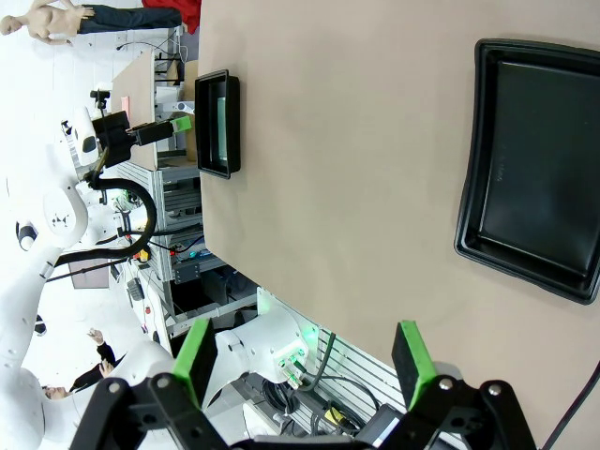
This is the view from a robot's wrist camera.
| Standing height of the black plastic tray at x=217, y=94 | 32 mm |
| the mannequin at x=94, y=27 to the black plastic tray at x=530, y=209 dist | 2940 mm |
